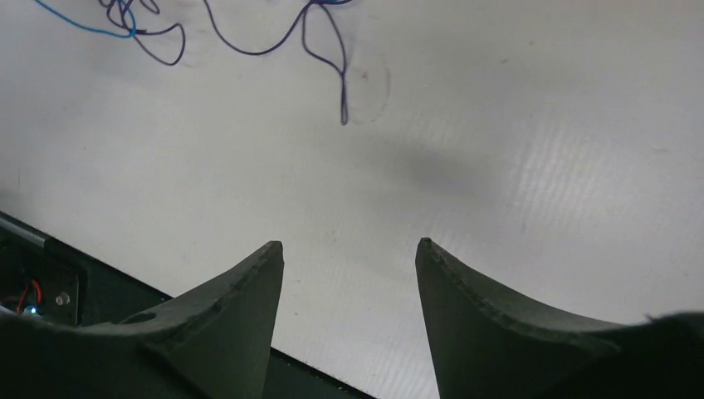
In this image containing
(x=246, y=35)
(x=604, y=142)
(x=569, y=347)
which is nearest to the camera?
(x=569, y=347)

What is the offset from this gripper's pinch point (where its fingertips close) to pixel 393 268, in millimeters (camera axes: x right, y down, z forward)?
(34, 33, 108)

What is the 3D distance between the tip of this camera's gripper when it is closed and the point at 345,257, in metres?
0.12

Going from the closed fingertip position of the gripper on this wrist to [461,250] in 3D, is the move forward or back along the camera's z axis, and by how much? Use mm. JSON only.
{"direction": "forward", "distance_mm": 90}

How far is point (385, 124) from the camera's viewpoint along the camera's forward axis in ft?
0.79

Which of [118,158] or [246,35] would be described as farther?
[118,158]

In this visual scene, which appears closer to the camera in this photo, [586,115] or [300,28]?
[586,115]

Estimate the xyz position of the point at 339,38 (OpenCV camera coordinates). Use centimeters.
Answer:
(-0.6, -10.7, 24.0)

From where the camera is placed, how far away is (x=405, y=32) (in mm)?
226

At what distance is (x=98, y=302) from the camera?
0.37m

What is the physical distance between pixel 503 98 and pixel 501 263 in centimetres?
10.5

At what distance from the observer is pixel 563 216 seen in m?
0.21

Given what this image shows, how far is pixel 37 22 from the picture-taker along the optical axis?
1.062 feet

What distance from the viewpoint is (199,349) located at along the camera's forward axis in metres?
0.07

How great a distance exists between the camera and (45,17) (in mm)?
320

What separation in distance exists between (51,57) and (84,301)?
0.24m

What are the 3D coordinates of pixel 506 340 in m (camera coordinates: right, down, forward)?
(0.028, 0.025, 0.063)

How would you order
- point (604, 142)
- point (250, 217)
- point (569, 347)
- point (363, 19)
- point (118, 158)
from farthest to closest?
point (118, 158) > point (250, 217) > point (363, 19) > point (604, 142) > point (569, 347)

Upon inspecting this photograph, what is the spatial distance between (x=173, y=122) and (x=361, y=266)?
195mm

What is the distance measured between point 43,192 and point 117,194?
104mm

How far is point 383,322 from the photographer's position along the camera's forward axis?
268mm

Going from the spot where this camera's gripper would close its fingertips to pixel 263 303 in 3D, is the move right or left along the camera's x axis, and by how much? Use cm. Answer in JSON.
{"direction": "left", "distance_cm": 2.6}

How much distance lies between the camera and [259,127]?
0.27 metres

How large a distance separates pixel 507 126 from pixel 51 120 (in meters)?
0.40

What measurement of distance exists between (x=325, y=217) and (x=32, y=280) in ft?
1.17

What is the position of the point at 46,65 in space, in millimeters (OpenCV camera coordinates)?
(-277, -122, 331)

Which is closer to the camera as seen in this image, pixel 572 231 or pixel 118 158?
pixel 572 231
